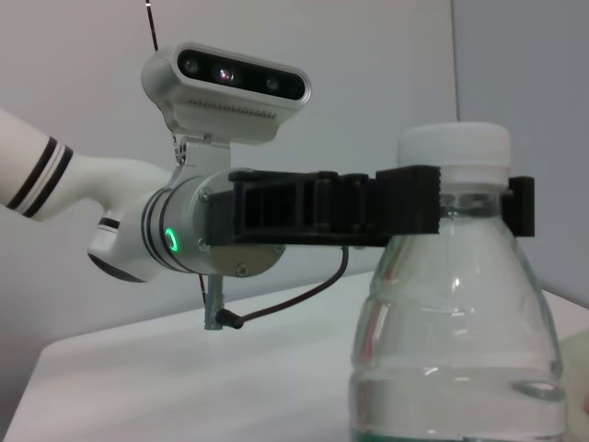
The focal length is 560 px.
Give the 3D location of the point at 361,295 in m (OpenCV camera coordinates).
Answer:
(0.080, 0.096, 0.734)

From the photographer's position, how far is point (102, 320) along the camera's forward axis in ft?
2.418

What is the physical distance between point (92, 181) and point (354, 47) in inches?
18.43

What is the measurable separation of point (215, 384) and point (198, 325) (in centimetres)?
16.4

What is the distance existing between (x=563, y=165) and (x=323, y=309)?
32.2cm

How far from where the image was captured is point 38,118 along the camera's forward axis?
672 millimetres

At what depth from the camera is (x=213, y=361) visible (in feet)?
1.961

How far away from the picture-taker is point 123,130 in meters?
0.701

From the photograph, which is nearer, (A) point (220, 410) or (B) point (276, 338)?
(A) point (220, 410)

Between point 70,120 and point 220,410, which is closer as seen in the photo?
point 220,410

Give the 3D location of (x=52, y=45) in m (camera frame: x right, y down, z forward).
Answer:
(-0.291, -0.208, 0.662)

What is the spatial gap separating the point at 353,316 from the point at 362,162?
0.232 meters

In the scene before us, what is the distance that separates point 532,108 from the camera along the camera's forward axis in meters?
0.648

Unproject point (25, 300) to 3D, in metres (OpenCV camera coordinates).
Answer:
(-0.345, 0.098, 0.704)

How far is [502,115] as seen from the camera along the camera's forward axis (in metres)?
0.707

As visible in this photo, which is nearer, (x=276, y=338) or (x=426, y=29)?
(x=276, y=338)

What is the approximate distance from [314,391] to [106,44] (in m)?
0.474

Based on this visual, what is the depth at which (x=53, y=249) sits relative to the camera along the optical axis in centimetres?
70.3

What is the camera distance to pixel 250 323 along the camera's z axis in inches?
26.96

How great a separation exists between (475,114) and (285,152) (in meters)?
0.263

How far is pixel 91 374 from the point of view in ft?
1.994

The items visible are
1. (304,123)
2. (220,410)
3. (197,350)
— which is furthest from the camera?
(304,123)

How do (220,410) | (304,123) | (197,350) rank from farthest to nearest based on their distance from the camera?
(304,123)
(197,350)
(220,410)
